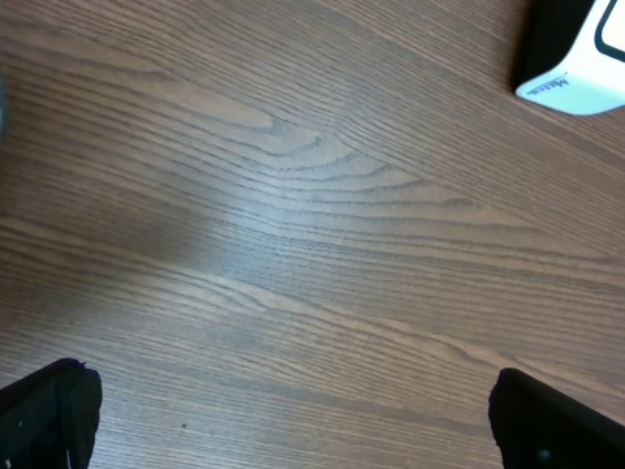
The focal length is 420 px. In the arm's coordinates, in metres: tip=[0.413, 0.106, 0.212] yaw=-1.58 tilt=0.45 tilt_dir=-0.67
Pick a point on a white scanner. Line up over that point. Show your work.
White scanner: at (608, 52)
Spot straight below the gripper: (202, 250)
Offset right in the image ≈ 0.284 m
Offset up in the image ≈ 0.145 m
Image right, in the arm's axes = (cos(yaw), sin(yaw)) = (cos(-1.58), sin(-1.58)) = (-0.009, -1.000)
Image up, in the arm's axes = (-sin(yaw), cos(yaw)) = (1.000, -0.009)
Move = offset right × image right + offset up × image up = 0.284 × (-0.009, -1.000) + 0.145 × (1.000, -0.009) = (0.142, -0.285) m
Goal = tip + move = (0.413, 0.106) + (0.142, -0.285) = (0.555, -0.179) m
Length of the move = √(0.142² + (-0.285)²) = 0.318 m
Lined up to begin with (within 0.02 m)? 0.318 ≥ 0.02, so no
